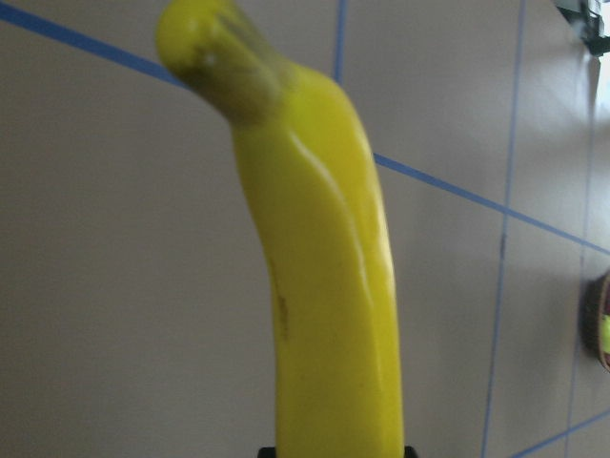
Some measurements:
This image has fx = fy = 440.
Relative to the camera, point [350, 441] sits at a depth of 0.119 meters.
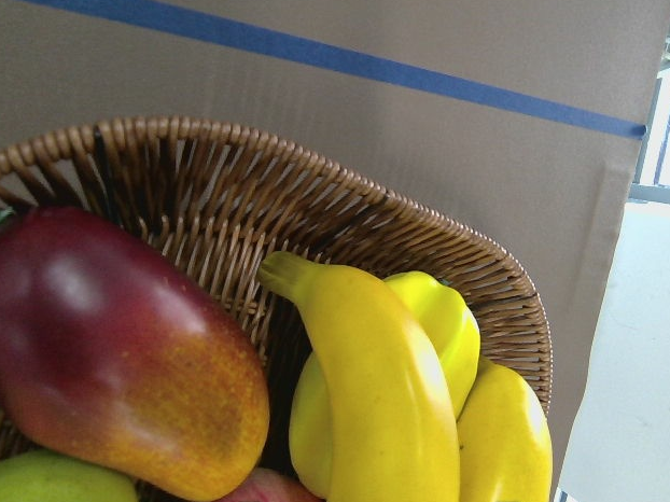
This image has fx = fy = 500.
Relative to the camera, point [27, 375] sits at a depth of 0.136 meters.
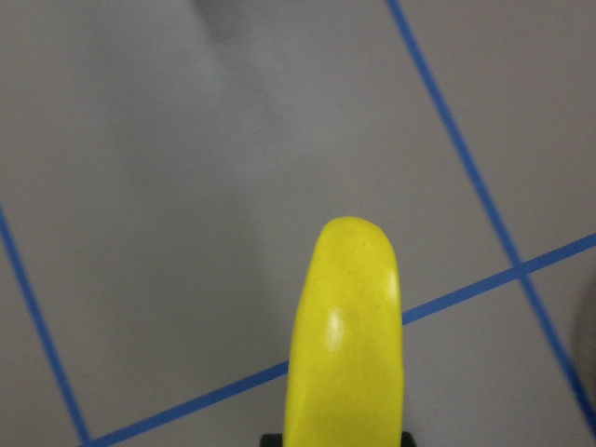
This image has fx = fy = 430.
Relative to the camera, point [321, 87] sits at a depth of 0.377 meters.
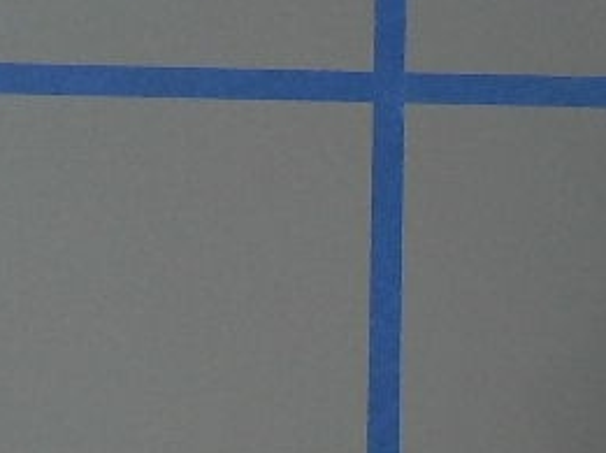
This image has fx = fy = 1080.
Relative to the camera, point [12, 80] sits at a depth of 0.355 meters.
